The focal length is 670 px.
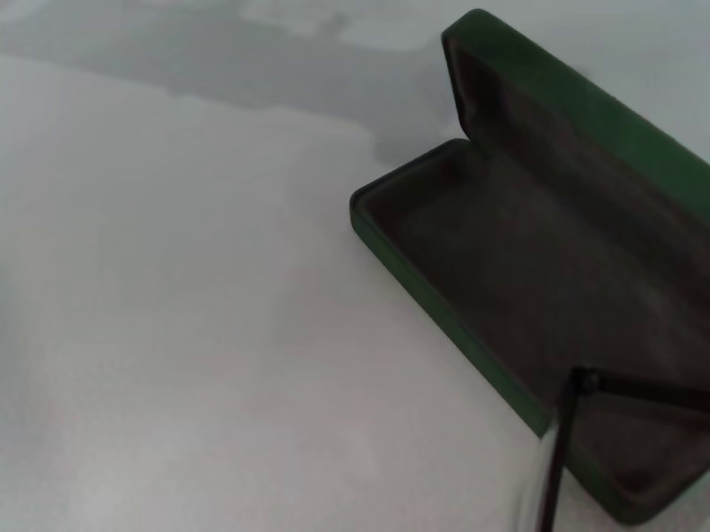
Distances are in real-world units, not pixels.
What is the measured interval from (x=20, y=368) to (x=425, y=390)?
14.3cm

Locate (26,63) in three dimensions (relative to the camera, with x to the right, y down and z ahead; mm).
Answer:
(-165, -100, 332)

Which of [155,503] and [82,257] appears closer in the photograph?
[155,503]

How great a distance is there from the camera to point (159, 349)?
0.799 ft

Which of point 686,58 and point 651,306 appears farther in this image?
point 686,58

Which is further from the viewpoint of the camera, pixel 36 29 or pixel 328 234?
pixel 36 29

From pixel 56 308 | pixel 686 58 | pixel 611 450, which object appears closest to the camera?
pixel 611 450

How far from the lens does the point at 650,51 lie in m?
0.331

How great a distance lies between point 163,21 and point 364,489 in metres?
0.260

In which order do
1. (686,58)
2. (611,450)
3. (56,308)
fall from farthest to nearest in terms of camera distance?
1. (686,58)
2. (56,308)
3. (611,450)

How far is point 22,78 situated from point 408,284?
0.218m

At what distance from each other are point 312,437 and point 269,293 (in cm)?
6.0

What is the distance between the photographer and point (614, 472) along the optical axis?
207 mm

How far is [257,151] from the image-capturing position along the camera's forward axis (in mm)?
297

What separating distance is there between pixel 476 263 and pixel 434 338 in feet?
0.108

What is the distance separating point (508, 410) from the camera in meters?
0.230

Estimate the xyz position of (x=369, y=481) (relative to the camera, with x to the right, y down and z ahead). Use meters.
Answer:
(0.002, 0.068, 0.214)

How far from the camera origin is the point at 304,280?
0.259 meters

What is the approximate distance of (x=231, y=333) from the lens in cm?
24.7

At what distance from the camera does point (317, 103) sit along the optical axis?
313mm

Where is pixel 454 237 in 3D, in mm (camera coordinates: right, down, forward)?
(35, -12, 258)

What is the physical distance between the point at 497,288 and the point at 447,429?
5.5 centimetres

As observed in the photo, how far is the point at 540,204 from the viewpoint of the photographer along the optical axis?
0.863ft
